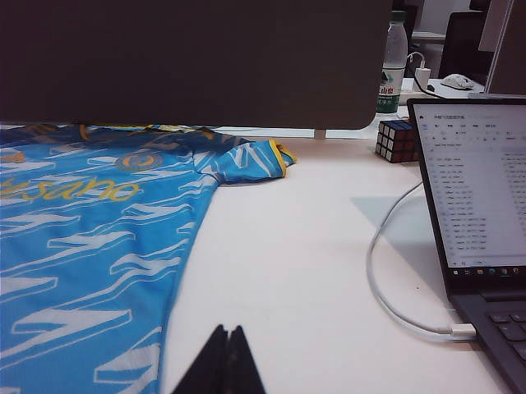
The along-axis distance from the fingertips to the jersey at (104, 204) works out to 34.2 centimetres.
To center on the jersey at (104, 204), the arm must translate left.
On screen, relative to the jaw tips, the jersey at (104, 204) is higher.
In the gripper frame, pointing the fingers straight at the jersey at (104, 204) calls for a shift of 21.0 centimetres to the left and 18.2 centimetres down.
